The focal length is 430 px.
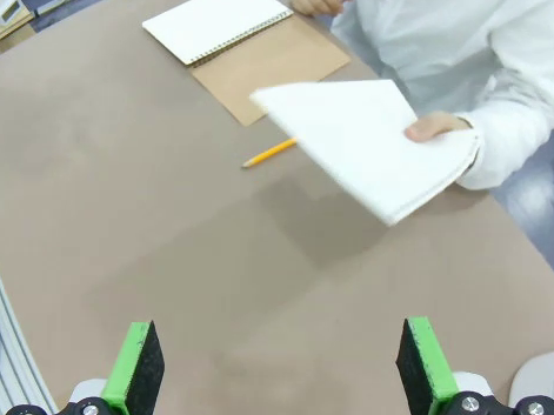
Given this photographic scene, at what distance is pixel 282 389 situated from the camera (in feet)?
1.375

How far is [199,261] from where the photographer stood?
477mm

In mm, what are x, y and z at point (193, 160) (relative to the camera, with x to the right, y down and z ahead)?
(-106, -60, 534)

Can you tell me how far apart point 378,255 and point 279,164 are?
0.547 feet

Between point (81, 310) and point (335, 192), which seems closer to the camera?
point (81, 310)

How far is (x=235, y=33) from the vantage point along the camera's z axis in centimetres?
63.1

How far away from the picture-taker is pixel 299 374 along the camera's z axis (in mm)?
427

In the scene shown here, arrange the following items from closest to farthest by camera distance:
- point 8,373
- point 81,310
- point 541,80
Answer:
1. point 81,310
2. point 541,80
3. point 8,373

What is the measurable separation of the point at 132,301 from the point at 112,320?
0.032m

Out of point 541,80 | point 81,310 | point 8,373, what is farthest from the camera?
point 8,373

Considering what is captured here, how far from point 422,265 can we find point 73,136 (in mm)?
488

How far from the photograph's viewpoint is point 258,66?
60.7 cm

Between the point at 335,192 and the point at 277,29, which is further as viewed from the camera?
the point at 277,29

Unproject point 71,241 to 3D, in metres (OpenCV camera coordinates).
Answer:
(-0.250, 0.041, 0.479)

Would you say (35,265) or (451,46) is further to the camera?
(451,46)

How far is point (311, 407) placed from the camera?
0.412 meters

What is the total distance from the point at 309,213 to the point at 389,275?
4.71 inches

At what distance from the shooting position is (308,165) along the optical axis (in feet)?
1.768

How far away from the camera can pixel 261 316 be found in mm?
453

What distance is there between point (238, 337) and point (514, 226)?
1.263ft

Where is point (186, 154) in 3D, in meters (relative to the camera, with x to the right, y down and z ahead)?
(-0.116, -0.068, 0.537)

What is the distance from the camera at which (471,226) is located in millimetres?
511

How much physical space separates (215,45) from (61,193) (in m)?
0.314
